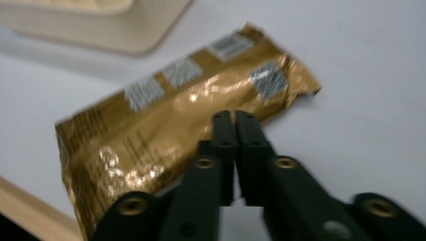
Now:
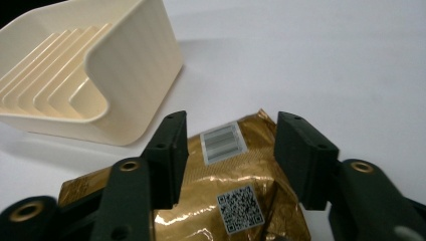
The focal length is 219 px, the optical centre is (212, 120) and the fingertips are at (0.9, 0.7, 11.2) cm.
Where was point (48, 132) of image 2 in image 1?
[48, 32]
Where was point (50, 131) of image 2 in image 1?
[52, 30]
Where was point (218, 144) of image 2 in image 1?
[228, 45]
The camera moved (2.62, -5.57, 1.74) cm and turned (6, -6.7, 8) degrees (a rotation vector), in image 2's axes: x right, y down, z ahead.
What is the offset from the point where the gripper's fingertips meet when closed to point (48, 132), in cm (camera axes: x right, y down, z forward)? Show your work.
Match in image 1: (48, 32)
Lens distortion: small
With the camera's turn undone = (48, 32) rotated by (-6, 6.7, -8) degrees = (81, 82)
Shift in y = 82 - 132 = -50 px
Pixels from centre = 82 - 120 = -38 px
Depth = (focal length * move down - pixels from centre * move ahead) / shift = (219 * (-5.57) - (-38) * 1.74) / (-50) = (-1219.83 - (-66.12)) / (-50) = -1153.71 / (-50) = 23.1 cm
Right of the camera ≈ -17.5 cm
Down from the camera ≈ 1.3 cm
Offset = (right, down, depth) - fingertips = (-17.5, 1.3, 23.1) - (0.9, 0.7, 11.2) = (-18.4, 0.6, 11.9) cm
Between the fingers? no
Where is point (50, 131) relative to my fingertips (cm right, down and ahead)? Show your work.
Match in image 1: (52, 30)
Lens distortion: small
With the camera's turn undone = (52, 30) rotated by (-6, 6.7, -8) degrees = (84, 80)
Shift in y = 80 - 131 = -51 px
Pixels from centre = 80 - 120 = -40 px
Depth = (focal length * move down - pixels from centre * move ahead) / shift = (219 * (-5.57) - (-40) * 1.74) / (-51) = (-1219.83 - (-69.6)) / (-51) = -1150.23 / (-51) = 22.6 cm
Right of the camera ≈ -16.9 cm
Down from the camera ≈ 1.1 cm
Offset = (right, down, depth) - fingertips = (-16.9, 1.1, 22.6) - (0.9, 0.7, 11.2) = (-17.8, 0.4, 11.4) cm
Between the fingers? no
